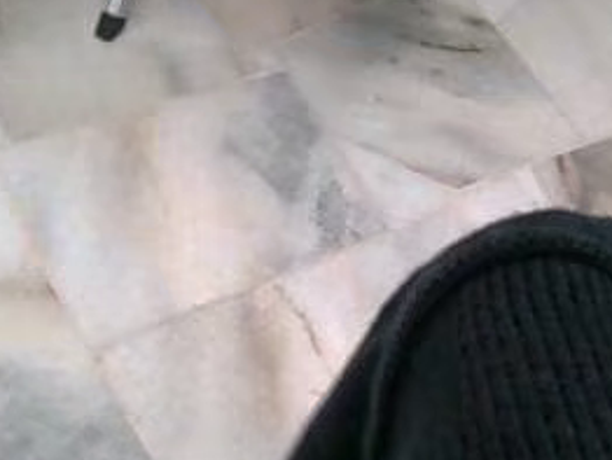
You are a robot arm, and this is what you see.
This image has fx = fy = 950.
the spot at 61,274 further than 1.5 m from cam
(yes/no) no
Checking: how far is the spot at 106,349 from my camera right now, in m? It's 1.002 m away.
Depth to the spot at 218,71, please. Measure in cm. It's about 123.0 cm away.
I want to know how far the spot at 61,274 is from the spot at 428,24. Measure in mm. 611 mm or so.
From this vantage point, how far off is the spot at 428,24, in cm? Roughly 133.3 cm.
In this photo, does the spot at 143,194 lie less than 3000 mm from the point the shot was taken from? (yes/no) yes
